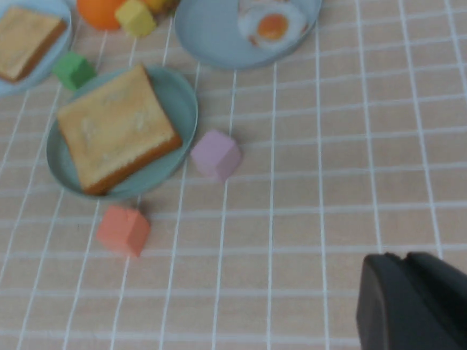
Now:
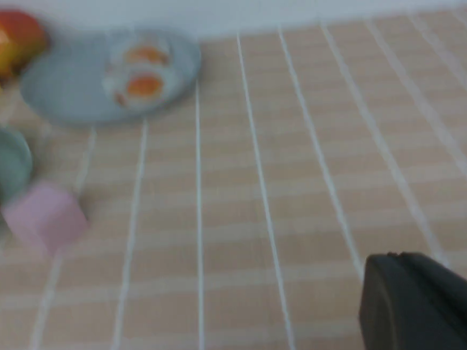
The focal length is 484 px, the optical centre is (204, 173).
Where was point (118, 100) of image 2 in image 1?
[253, 42]
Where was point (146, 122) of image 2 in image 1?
[275, 61]
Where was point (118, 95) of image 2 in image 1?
[252, 37]
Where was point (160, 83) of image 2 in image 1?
[286, 23]
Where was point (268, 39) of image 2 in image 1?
out of view
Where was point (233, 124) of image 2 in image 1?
[343, 65]
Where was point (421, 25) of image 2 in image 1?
out of view
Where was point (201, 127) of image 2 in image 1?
[317, 67]
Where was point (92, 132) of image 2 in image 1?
[230, 70]
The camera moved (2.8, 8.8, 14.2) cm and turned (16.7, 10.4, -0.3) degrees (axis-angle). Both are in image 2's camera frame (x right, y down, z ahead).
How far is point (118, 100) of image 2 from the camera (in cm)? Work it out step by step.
Match in image 1: (253, 42)
Lens distortion: small
Without the rotation = (253, 42) rotated by (-16.7, -10.4, 0.3) degrees = (164, 187)
Parallax in y = 187 - 100 = 87 px
Pixels from centre = 187 - 173 = 14 px
Depth = (focal length * move down - pixels from centre * move ahead) / parallax = (484 * 8.8 - 14 * 14.2) / 87 = (4259.2 - 198.8) / 87 = 4060.4 / 87 = 46.7 cm
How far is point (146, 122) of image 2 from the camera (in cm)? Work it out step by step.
Match in image 1: (275, 61)
Lens distortion: small
Without the rotation = (275, 61) rotated by (-16.7, -10.4, 0.3) degrees = (186, 205)
Parallax in y = 205 - 122 = 83 px
Pixels from centre = 205 - 173 = 32 px
Depth = (focal length * move down - pixels from centre * move ahead) / parallax = (484 * 8.8 - 32 * 14.2) / 83 = (4259.2 - 454.4) / 83 = 3804.8 / 83 = 45.8 cm
